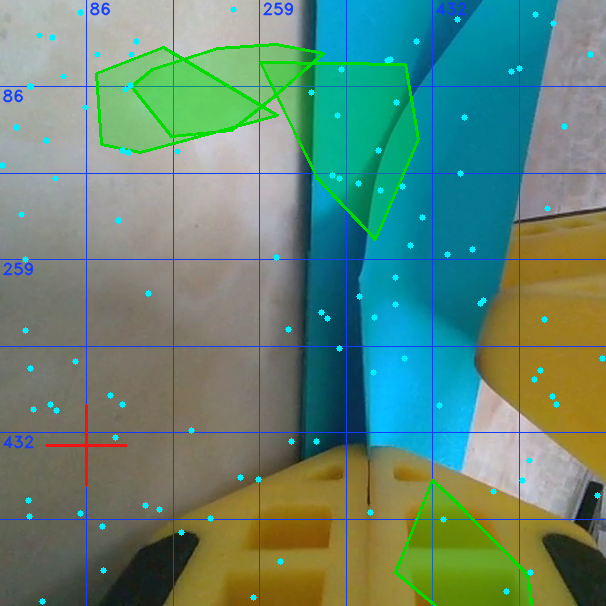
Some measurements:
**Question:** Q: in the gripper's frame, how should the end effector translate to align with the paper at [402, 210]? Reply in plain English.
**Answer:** Lining up the fingers on the paper at [402, 210] means moving them 1 cm to the right and 4 cm up.

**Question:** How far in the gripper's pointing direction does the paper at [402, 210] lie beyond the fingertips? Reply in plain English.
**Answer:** The approach-axis offset between the TCP and the paper at [402, 210] is 2 cm.

